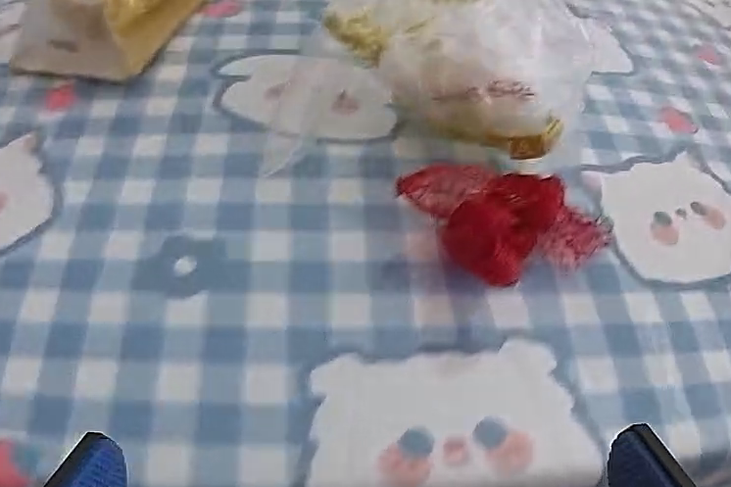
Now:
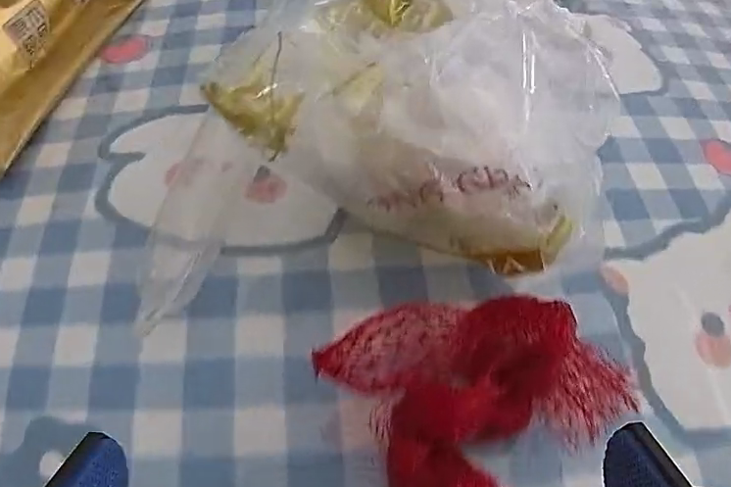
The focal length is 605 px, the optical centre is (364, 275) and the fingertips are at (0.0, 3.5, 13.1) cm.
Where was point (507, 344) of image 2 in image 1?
[518, 197]
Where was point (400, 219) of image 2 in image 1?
[447, 113]
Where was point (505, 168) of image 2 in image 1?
[520, 82]
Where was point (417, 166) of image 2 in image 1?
[463, 77]
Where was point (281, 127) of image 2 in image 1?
[379, 45]
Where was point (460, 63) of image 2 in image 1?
[492, 21]
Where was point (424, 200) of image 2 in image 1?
[467, 99]
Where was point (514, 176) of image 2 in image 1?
[526, 88]
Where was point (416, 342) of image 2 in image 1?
[458, 190]
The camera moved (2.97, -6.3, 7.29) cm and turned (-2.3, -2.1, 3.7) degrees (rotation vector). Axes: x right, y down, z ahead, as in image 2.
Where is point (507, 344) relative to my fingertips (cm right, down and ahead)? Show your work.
Same point in image 1: (518, 197)
Lens distortion: small
Corrected for the turn = (518, 197) rotated by (2.3, 2.1, -3.7) degrees = (537, 161)
Parallax in y = 161 − 344 = -183 px
Pixels from centre = 161 − 275 = -114 px
Depth = (focal length × move down − pixels from centre × move ahead) / parallax = (605 × (-6.3) − (-114) × 7.29) / (-183) = (-3811.5 − (-831.06)) / (-183) = -2980.44 / (-183) = 16.3 cm
Right of the camera = (x − centre x) × depth / focal length = (507 − 364) × 16.3 / 605 = 3.9 cm
Down from the camera = (y − centre y) × depth / focal length = (344 − 275) × 16.3 / 605 = 1.9 cm
From the fingertips = (right, down, depth) − fingertips = (3.9, 1.9, 16.3) − (0.0, 3.5, 13.1) = (3.9, -1.6, 3.2) cm
Between the fingers? no
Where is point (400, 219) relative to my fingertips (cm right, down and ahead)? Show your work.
Same point in image 1: (447, 113)
Lens distortion: small
Corrected for the turn = (447, 113) rotated by (2.3, 2.1, -3.7) degrees = (459, 80)
Parallax in y = 80 − 219 = -139 px
Pixels from centre = 80 − 275 = -195 px
Depth = (focal length × move down − pixels from centre × move ahead) / parallax = (605 × (-6.3) − (-195) × 7.29) / (-139) = (-3811.5 − (-1421.55)) / (-139) = -2389.95 / (-139) = 17.2 cm
Right of the camera = (x − centre x) × depth / focal length = (400 − 364) × 17.2 / 605 = 1.0 cm
Down from the camera = (y − centre y) × depth / focal length = (219 − 275) × 17.2 / 605 = -1.6 cm
From the fingertips = (right, down, depth) − fingertips = (1.0, -1.6, 17.2) − (0.0, 3.5, 13.1) = (1.0, -5.1, 4.1) cm
Between the fingers? no
